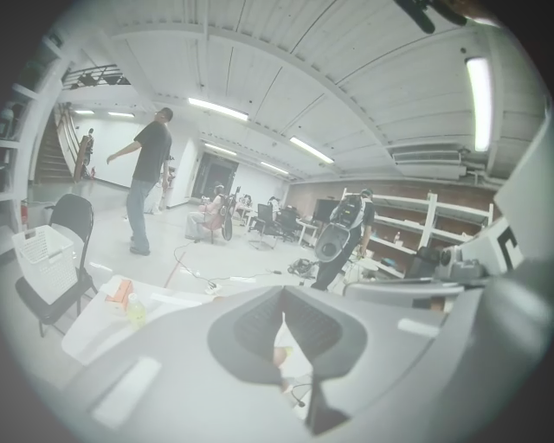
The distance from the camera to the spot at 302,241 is 479 cm.
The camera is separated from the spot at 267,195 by 552 cm.
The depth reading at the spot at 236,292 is 125 cm.
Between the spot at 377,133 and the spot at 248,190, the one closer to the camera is the spot at 377,133.
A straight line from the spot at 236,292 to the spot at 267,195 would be 465 cm long.
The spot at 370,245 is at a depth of 256 cm.
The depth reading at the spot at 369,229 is 140 cm.
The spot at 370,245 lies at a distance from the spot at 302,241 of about 255 cm.
